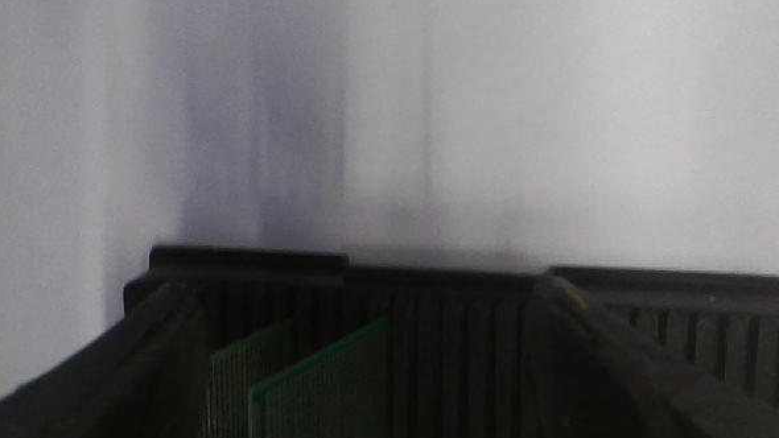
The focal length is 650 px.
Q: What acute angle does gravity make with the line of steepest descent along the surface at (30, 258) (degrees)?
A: 90 degrees
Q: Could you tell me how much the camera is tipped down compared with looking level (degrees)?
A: 81 degrees
